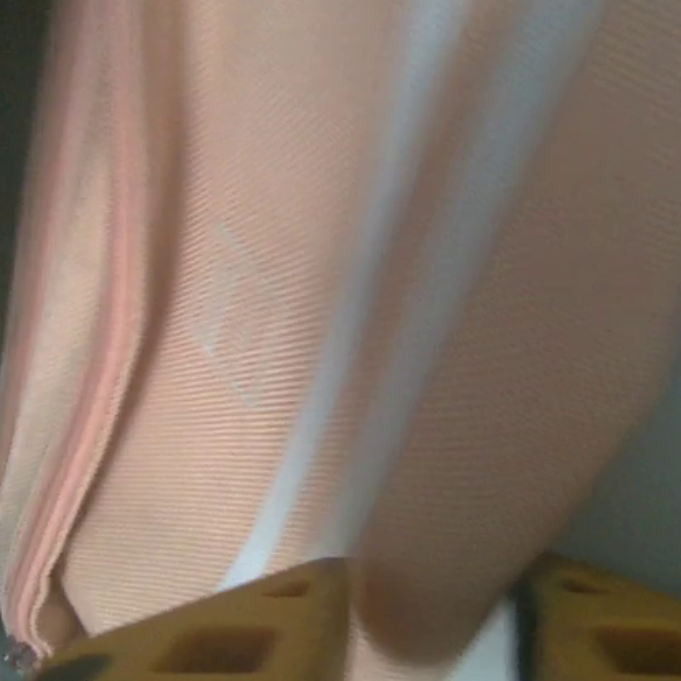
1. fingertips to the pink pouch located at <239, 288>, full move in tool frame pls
left: 3.2 centimetres, up: 3.5 centimetres, forward: 2.8 centimetres
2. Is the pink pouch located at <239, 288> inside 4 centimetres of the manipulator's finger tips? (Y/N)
N
